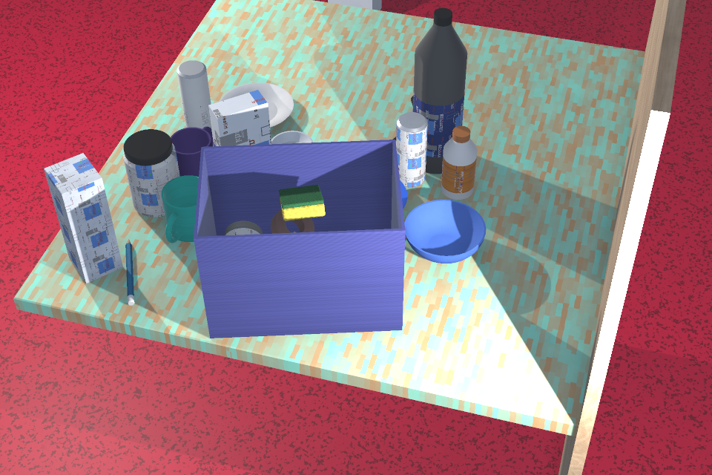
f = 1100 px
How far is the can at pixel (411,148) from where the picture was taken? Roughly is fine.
187 cm.
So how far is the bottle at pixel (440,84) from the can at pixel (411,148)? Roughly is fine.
12 cm.
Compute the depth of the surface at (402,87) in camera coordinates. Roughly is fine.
215 cm.
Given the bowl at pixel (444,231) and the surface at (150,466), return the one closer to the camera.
The bowl at pixel (444,231).
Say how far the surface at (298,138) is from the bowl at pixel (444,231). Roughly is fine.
35 cm.
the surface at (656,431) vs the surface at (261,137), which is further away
The surface at (656,431).
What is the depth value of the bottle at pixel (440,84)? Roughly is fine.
183 cm.
